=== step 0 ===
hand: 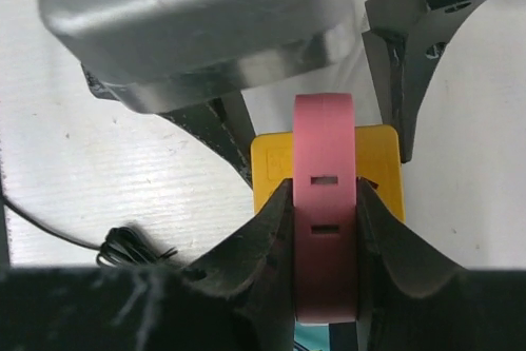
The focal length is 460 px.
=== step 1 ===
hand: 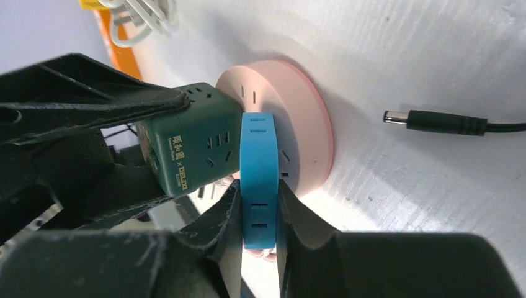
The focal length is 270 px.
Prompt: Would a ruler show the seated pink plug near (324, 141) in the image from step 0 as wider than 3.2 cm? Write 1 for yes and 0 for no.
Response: 0

